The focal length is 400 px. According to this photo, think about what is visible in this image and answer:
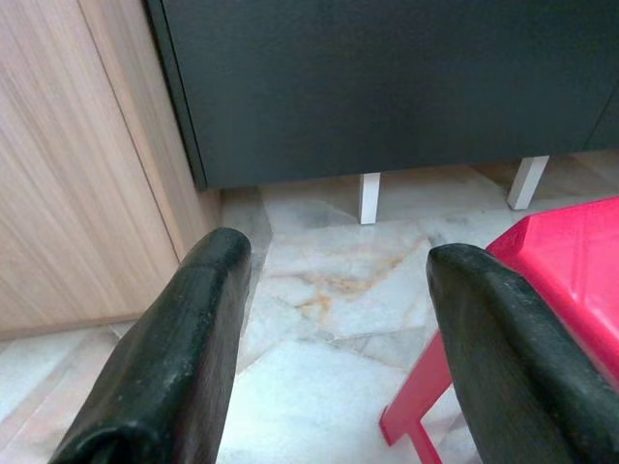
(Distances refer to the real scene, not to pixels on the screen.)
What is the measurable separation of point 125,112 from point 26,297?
14.72 inches

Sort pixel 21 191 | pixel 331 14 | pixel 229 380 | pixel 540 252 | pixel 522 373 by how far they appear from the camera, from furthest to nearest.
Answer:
pixel 331 14 → pixel 21 191 → pixel 540 252 → pixel 229 380 → pixel 522 373

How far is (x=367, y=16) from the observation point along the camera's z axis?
561 millimetres

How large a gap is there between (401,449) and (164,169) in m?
0.533

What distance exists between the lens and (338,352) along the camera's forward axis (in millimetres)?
713

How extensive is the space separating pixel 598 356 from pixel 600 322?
0.068ft

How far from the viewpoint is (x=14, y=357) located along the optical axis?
71.2cm

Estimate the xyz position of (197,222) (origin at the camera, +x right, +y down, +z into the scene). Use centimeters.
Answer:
(-20.1, -1.2, 68.8)

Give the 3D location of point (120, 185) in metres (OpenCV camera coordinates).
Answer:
(-0.243, -0.056, 0.495)

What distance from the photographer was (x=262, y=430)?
2.015ft

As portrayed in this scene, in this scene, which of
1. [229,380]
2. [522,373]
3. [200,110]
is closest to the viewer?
[522,373]

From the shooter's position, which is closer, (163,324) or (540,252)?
(163,324)

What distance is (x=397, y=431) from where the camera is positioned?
56.0 cm

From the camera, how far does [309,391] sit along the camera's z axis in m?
0.659

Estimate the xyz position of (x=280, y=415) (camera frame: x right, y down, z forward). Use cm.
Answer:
(-5.3, 29.9, 63.1)

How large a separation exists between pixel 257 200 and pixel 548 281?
0.838 meters

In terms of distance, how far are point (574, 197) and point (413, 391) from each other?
83.0 cm

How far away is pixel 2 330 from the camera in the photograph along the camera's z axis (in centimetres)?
65.3

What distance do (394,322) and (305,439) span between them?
0.270 m

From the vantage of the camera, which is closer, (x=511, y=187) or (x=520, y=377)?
(x=520, y=377)

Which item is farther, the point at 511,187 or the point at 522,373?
the point at 511,187

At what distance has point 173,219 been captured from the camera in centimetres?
55.1

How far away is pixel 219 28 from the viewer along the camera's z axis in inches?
21.30
